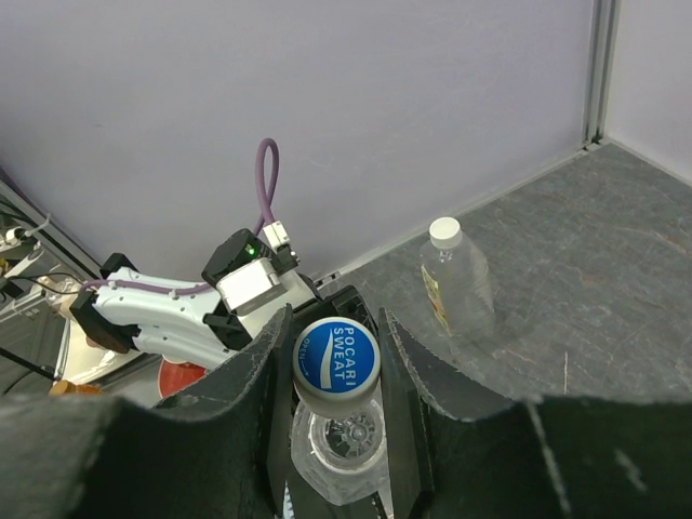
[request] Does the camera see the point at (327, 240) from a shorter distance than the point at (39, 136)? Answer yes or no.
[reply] no
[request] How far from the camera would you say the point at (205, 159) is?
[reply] 701 mm
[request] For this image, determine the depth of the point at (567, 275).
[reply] 700 mm
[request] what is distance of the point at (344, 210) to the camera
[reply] 859 mm
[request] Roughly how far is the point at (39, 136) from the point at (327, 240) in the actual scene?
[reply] 516 mm
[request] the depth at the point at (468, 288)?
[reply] 586 mm
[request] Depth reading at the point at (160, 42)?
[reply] 577 mm
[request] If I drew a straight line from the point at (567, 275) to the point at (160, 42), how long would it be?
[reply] 715 mm
